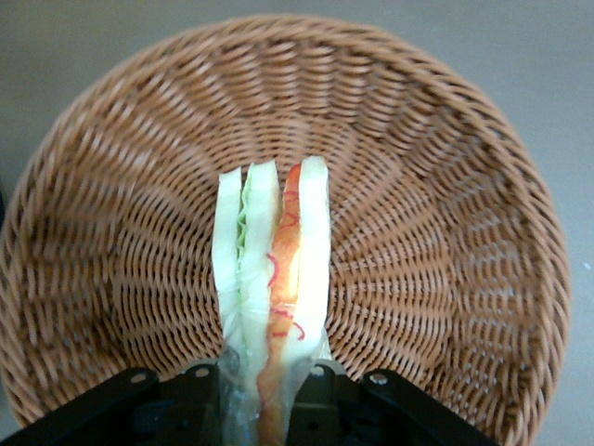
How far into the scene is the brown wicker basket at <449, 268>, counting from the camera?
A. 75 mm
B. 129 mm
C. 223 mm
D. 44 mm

C. 223 mm

